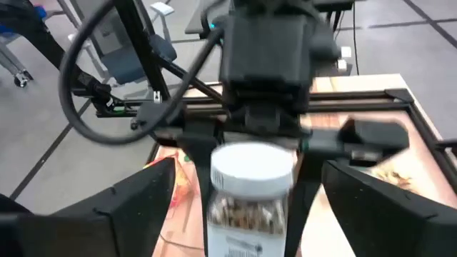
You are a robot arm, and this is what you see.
Is the white lid at <251, 164> small enough across to fit a 100 millimeters opening? Return a boolean.
=> true
Need depth of the white lid at <251, 164> from the camera. (Unit: mm) Tell me briefly.
=> Looks like 118 millimeters.
